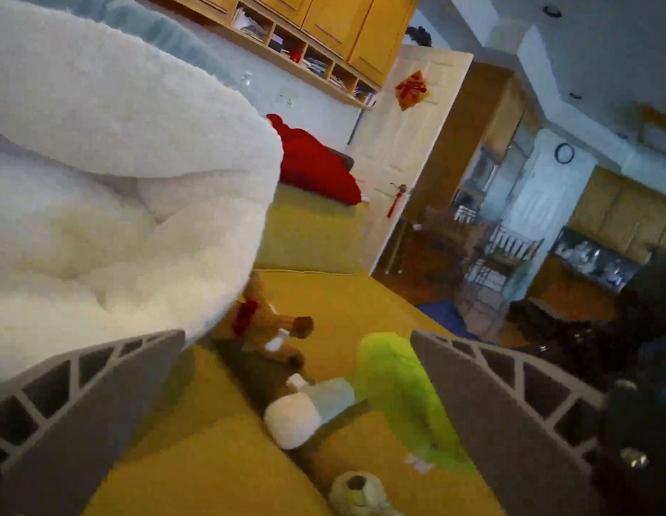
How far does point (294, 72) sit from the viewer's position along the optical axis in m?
2.222

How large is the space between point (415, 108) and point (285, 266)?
7.765 ft

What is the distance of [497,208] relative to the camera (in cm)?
466.1

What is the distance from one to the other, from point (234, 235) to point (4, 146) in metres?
0.305

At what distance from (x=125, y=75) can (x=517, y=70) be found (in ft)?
12.839

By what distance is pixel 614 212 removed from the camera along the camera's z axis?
14.529 feet

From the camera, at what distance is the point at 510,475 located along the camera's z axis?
6.9cm

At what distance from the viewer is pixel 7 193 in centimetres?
32.0

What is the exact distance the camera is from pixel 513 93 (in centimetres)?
352.0

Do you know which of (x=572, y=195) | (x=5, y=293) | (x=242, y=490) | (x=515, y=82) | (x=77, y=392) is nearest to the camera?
(x=77, y=392)

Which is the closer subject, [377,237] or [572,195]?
[377,237]

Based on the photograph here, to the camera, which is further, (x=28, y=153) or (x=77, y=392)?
(x=28, y=153)

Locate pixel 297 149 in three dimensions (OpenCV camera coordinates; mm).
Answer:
(-87, -285, 904)

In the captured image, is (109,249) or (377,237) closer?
(109,249)

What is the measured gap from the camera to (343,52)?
86.30 inches

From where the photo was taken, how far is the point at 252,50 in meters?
1.953

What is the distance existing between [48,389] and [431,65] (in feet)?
10.220

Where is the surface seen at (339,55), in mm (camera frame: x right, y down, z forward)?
(65, -1324, 2185)

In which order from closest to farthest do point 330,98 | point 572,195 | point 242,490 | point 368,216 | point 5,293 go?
point 5,293
point 242,490
point 330,98
point 368,216
point 572,195

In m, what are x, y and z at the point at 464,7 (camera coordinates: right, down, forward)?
(1.087, -1.984, 2.545)

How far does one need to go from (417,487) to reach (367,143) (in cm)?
286.6

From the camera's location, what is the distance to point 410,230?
12.235 ft

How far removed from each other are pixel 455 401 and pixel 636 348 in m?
0.152
